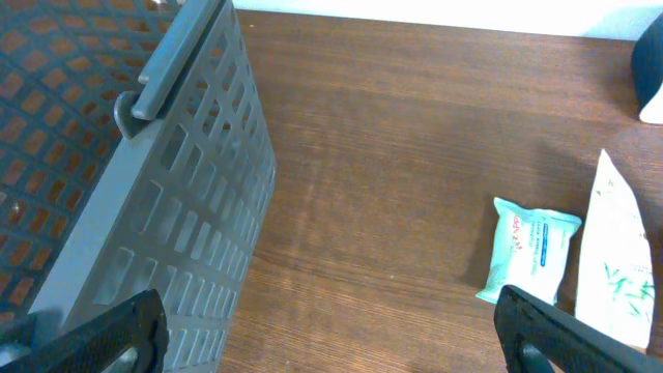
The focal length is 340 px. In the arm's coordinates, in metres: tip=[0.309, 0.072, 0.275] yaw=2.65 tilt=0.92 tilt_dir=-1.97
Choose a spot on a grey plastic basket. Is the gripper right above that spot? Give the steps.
Grey plastic basket: pixel (167, 229)
Where the gripper would land: (363, 340)
Gap right in the picture ≈ -0.107 m
Gap up in the picture ≈ 0.052 m
Picture right, in the arm's axes = (cos(yaw), sin(yaw)) = (cos(2.65), sin(2.65)) = (-0.882, 0.472)
Picture up, in the arm's axes = (-sin(yaw), cos(yaw)) = (-0.472, -0.882)
Move = gap right × picture right + gap up × picture up = -0.107 × (-0.882, 0.472) + 0.052 × (-0.472, -0.882) = (0.070, -0.096) m
Target = tip + move = (0.309, 0.072) + (0.070, -0.096) = (0.379, -0.024) m
Length of the move = √(0.070² + (-0.096)²) = 0.119 m
Lined up (within 0.02 m)? 0.119 ≥ 0.02, so no
